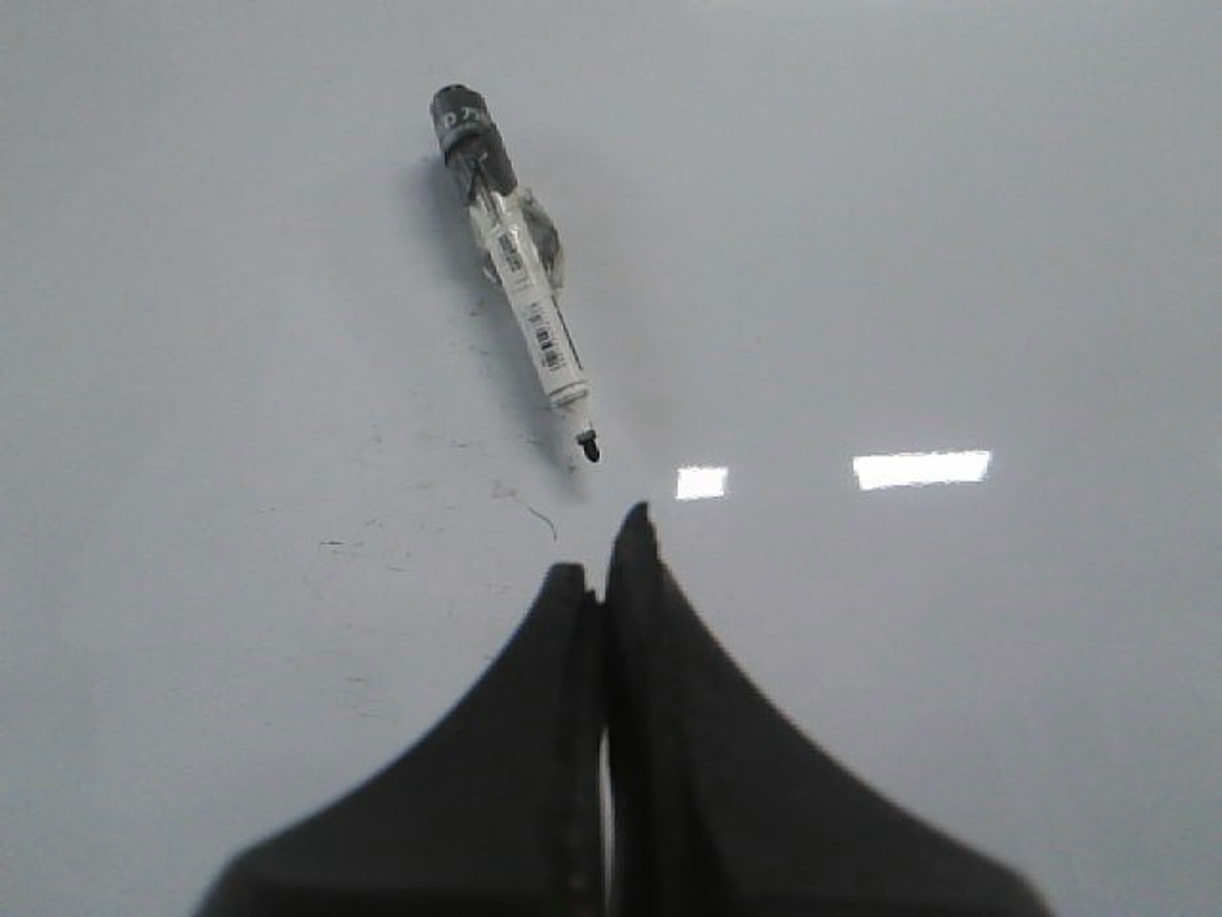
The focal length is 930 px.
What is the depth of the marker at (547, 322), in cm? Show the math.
Physical size ≈ 13.9 cm
Endpoints: (458, 84), (598, 458)
Size in the image = √((598 − 458)² + (458 − 84)²) = 399 px
Distance from the camera = focal length × physical size ÷ size in the image = 930 × 13.9 ÷ 399 = 32.4 cm
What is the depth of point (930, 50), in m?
0.36
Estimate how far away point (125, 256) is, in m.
0.35
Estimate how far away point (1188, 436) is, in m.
0.33
